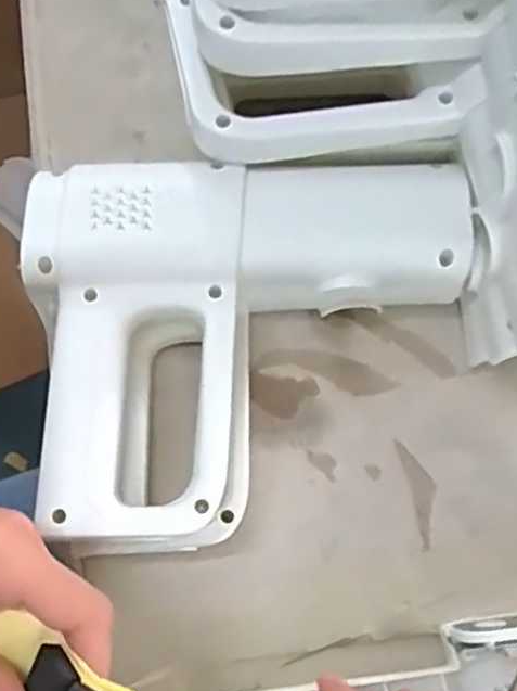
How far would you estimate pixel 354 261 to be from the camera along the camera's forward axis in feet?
1.192

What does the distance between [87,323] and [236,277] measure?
0.074 metres

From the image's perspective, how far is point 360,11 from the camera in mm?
336

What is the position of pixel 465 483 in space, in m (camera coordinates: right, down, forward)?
(0.102, 0.070, 0.393)

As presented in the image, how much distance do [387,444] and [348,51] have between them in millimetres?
184

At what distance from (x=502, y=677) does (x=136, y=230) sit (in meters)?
0.270

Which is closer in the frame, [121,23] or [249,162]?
[249,162]

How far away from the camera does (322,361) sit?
1.331 feet

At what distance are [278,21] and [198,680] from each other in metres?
0.297

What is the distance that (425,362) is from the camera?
1.342 feet

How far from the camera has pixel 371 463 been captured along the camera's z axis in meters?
0.393

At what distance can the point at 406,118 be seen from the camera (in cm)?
36.3

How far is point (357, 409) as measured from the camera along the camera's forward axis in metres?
0.400

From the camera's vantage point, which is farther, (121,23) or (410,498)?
(121,23)

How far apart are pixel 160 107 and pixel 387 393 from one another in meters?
0.199

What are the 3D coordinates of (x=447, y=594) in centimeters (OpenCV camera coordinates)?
(9.0, 12.2, 37.8)

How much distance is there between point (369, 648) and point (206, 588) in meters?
0.083

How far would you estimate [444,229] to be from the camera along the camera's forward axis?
1.201ft

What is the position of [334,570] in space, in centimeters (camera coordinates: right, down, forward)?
(3.6, 11.1, 37.6)

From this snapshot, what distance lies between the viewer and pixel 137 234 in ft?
1.159
